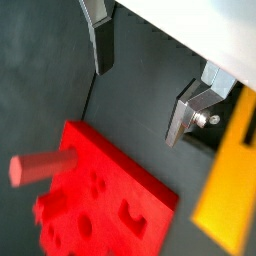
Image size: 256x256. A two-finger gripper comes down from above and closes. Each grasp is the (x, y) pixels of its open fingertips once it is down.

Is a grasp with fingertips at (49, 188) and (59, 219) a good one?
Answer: Yes

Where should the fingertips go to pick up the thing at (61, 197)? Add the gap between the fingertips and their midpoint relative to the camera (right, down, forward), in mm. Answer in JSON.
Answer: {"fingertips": [[49, 179], [58, 229]], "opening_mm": 72, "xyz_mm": [-135, 107, 295]}

